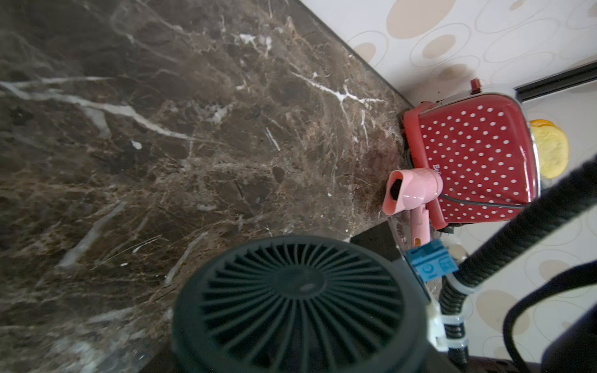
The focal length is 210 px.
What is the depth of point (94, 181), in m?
0.126
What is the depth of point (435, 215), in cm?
49.6
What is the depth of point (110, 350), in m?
0.122
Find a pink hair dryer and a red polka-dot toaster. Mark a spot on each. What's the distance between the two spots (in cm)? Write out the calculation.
Pink hair dryer: pixel (413, 188), depth ≈ 34.2 cm
Red polka-dot toaster: pixel (469, 135), depth ≈ 40.1 cm
Difference in the image plane ≈ 17.0 cm
Depth difference = 40.1 - 34.2 = 5.9 cm
Total distance = sqrt(difference in the image plane^2 + depth difference^2) = sqrt(17.0^2 + 5.9^2) = 18.0 cm
